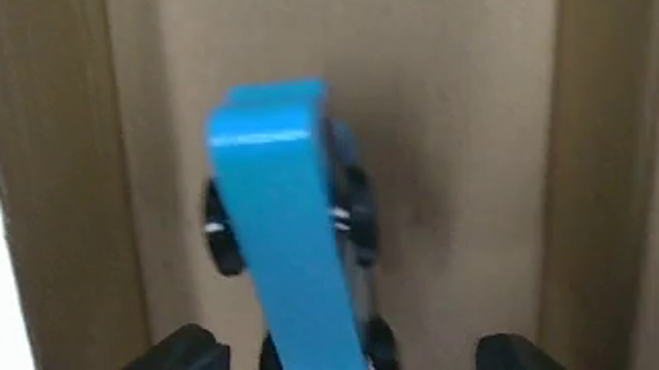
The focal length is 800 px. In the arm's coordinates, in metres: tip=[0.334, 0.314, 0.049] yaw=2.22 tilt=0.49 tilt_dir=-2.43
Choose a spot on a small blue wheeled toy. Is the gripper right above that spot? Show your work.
Small blue wheeled toy: at (289, 196)
Spot straight below the gripper: (349, 341)
Gap right in the picture ≈ -0.008 m
Gap up in the picture ≈ 0.035 m
Picture right, in the arm's axes = (cos(yaw), sin(yaw)) = (cos(2.22), sin(2.22)) = (-0.605, 0.797)
Picture up, in the arm's axes = (-sin(yaw), cos(yaw)) = (-0.797, -0.605)
Move = gap right × picture right + gap up × picture up = -0.008 × (-0.605, 0.797) + 0.035 × (-0.797, -0.605) = (-0.023, -0.028) m
Target = tip + move = (0.334, 0.314) + (-0.023, -0.028) = (0.311, 0.286) m
Distance to move = √((-0.023)² + (-0.028)²) = 0.036 m
Lined up (within 0.02 m)? 0.036 ≥ 0.02, so no
